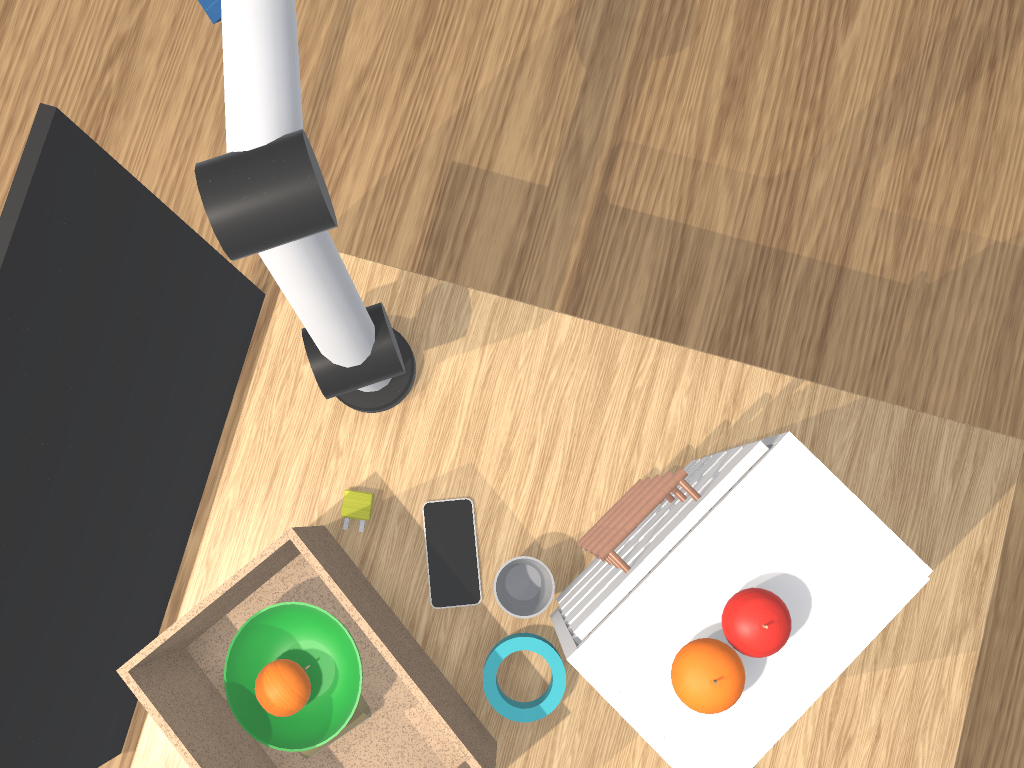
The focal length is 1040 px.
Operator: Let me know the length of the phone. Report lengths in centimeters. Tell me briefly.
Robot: Roughly 15 centimetres.
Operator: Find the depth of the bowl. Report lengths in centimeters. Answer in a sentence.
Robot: I'd say 138 centimetres.
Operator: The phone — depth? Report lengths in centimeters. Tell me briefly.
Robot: 144 centimetres from the camera.
